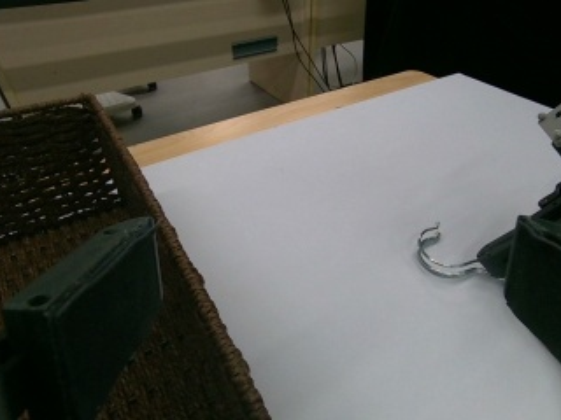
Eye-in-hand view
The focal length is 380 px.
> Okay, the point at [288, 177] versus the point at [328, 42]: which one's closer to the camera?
The point at [288, 177].
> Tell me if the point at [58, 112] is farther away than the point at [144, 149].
No.
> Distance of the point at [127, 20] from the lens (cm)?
127.9 centimetres.
